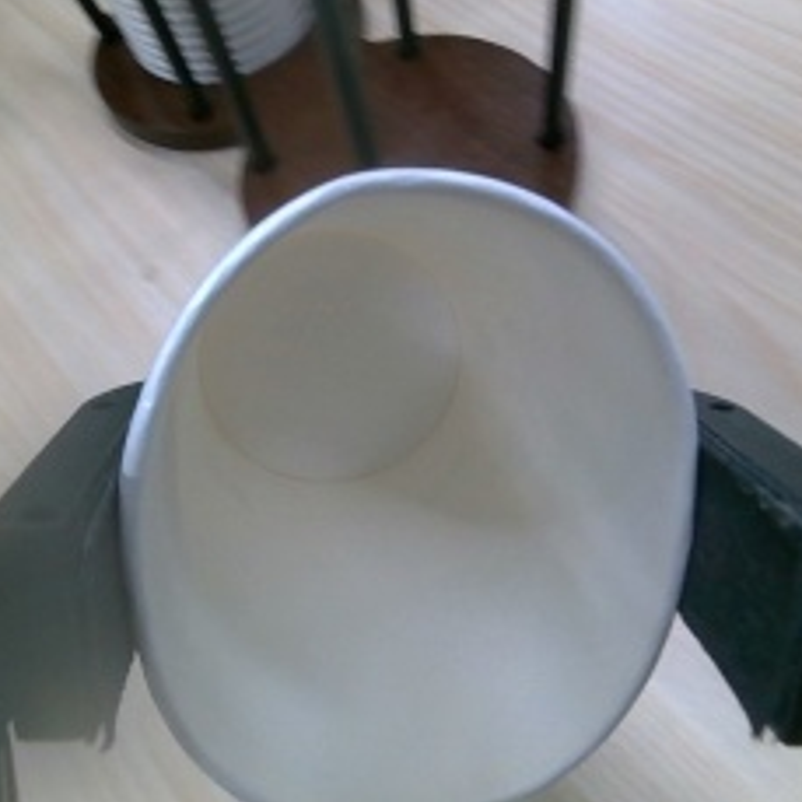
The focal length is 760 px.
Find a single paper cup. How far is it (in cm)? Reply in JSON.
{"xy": [408, 492], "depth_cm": 15.0}
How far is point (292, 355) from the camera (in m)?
0.15
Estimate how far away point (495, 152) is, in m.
0.23
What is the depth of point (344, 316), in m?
0.15
